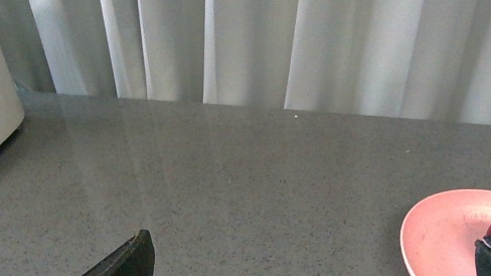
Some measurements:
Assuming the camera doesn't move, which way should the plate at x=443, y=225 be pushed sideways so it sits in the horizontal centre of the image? left
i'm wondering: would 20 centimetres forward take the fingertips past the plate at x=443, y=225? nope
